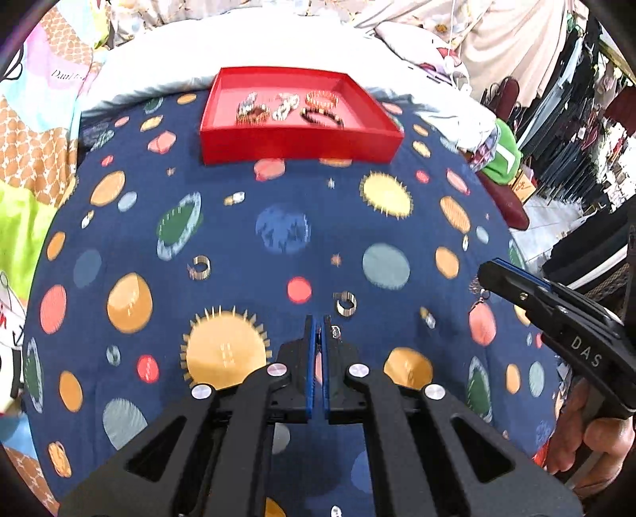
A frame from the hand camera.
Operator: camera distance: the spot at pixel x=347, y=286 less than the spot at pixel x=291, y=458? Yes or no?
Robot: no
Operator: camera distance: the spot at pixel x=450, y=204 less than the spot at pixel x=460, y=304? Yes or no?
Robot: no
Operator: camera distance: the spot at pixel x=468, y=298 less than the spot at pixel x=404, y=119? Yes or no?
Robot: yes
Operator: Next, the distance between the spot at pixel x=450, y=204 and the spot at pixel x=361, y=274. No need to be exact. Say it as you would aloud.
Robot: one hundred ninety-one millimetres
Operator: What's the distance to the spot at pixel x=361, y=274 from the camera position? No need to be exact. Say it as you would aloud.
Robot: two hundred sixteen millimetres
